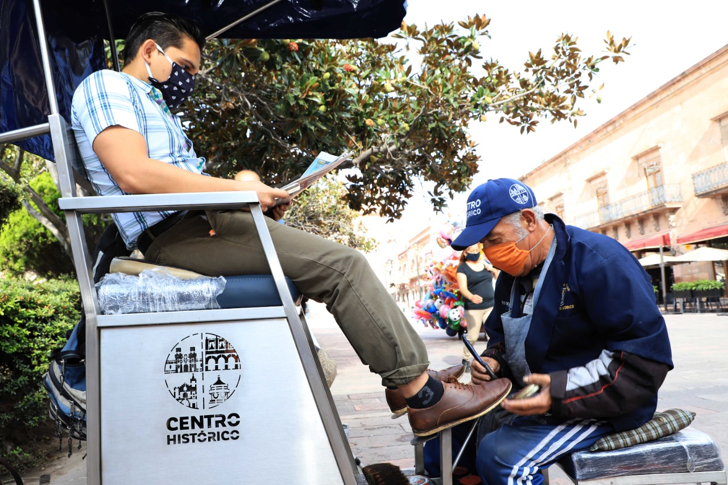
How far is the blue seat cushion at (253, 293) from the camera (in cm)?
171.3
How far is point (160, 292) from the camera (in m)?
1.66
